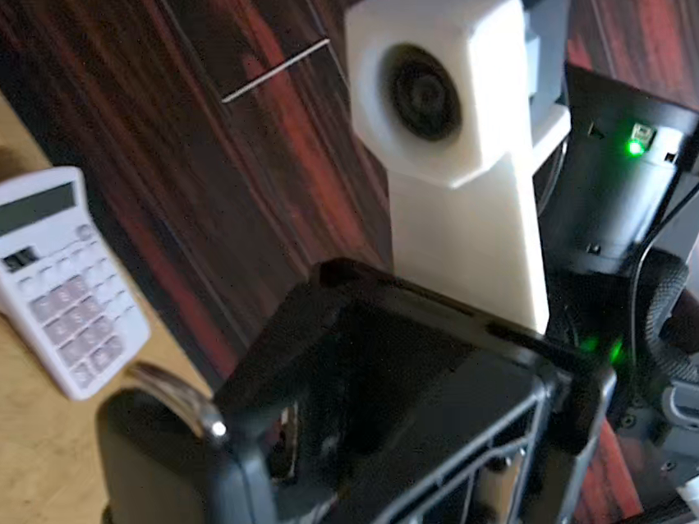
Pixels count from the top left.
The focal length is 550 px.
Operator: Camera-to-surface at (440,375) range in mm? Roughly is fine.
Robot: The depth of the surface at (440,375) is 140 millimeters.
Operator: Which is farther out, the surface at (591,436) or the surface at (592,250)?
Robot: In terms of distance to the camera, between the surface at (591,436) and the surface at (592,250) the larger belongs to the surface at (592,250).
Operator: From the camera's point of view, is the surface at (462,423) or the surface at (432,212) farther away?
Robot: When the surface at (432,212) and the surface at (462,423) are compared by camera distance, the farther is the surface at (432,212).
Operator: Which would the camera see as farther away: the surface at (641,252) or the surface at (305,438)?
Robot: Between the surface at (641,252) and the surface at (305,438), the object deeper in the scene is the surface at (641,252).
